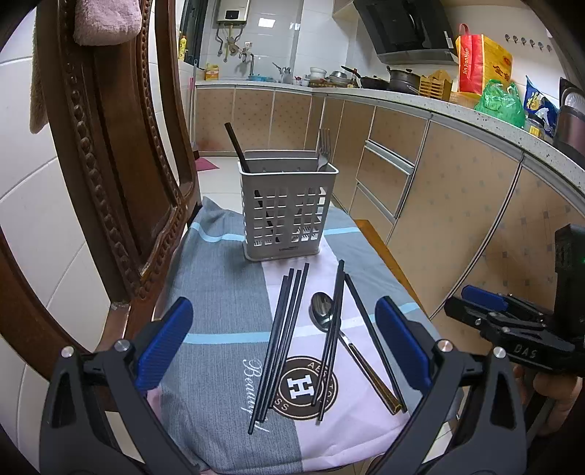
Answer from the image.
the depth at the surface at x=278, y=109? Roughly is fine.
approximately 1.9 m
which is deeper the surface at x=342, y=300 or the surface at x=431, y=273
the surface at x=431, y=273
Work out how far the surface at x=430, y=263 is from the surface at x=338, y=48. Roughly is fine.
approximately 2.3 m
